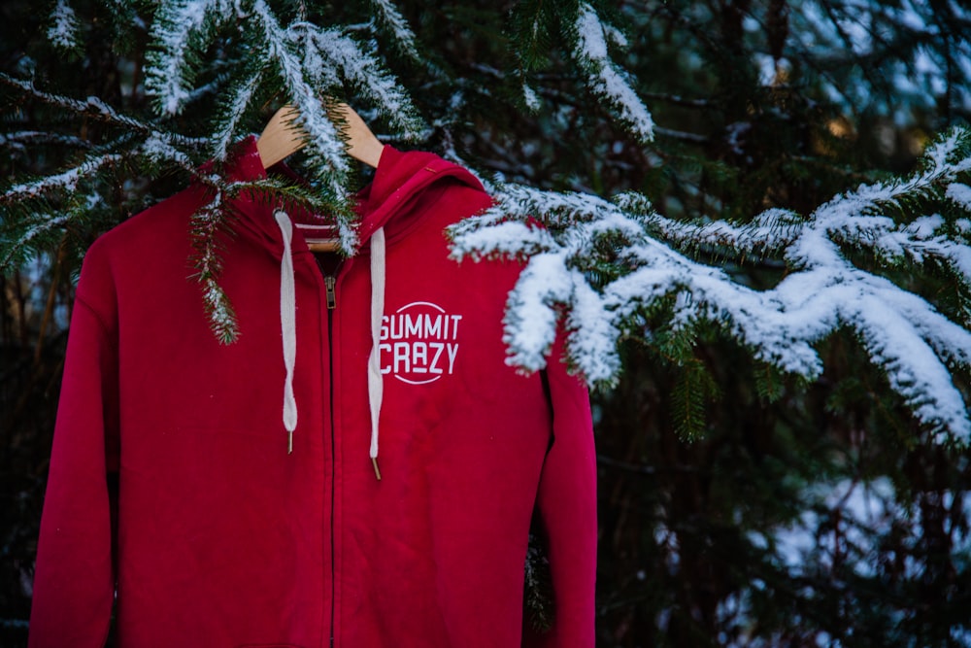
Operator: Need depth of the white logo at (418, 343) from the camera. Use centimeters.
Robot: Looks like 86.9 cm.
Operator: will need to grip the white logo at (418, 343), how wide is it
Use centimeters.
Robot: Maybe 9.0 cm.
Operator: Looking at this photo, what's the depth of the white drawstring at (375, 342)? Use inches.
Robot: Its depth is about 33.9 in.
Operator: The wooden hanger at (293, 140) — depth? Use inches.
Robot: I'd say 33.6 in.
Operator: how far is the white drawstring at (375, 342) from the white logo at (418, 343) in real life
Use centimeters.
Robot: That's roughly 4.8 cm.
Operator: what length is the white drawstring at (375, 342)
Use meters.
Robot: Probably 0.274 m.
